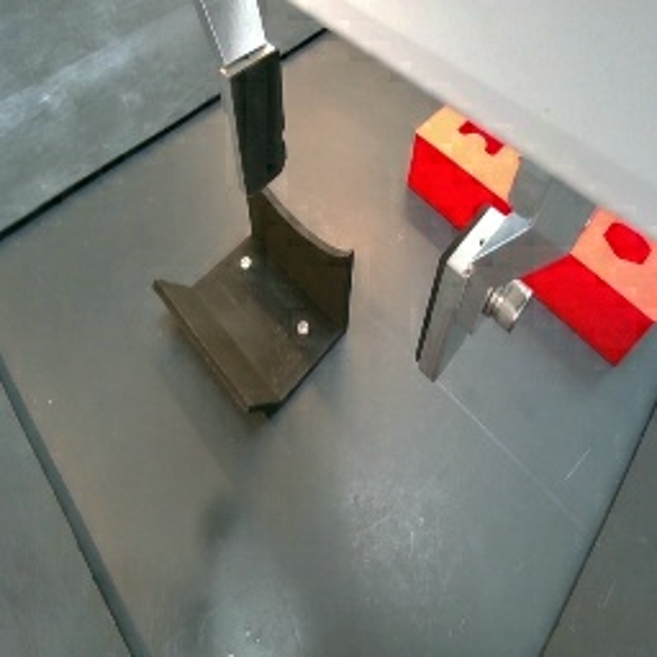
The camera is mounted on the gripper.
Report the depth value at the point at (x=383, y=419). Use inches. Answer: About 12.2 in from the camera.
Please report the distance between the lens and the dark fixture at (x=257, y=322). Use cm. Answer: 33.9 cm, roughly.
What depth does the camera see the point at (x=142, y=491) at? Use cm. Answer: Looks like 28.5 cm.
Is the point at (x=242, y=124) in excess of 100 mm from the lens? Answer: yes
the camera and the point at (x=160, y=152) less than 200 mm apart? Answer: no
